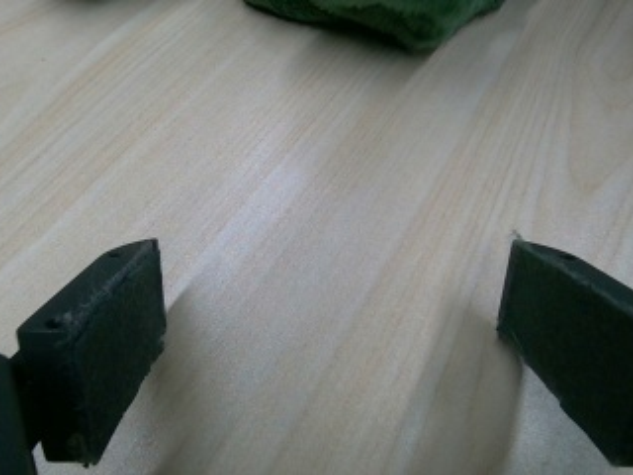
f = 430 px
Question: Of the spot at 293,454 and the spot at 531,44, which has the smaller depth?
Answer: the spot at 293,454

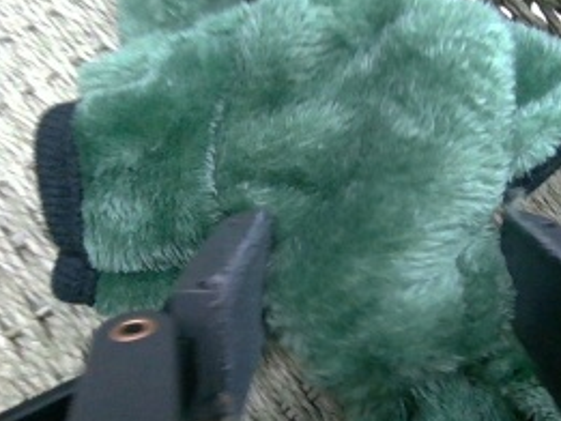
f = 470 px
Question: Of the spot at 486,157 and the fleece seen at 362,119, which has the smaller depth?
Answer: the spot at 486,157

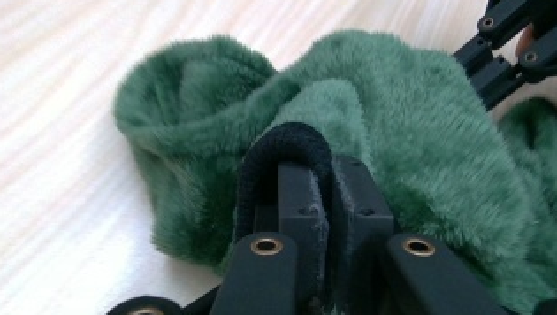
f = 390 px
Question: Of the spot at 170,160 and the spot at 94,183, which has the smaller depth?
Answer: the spot at 170,160

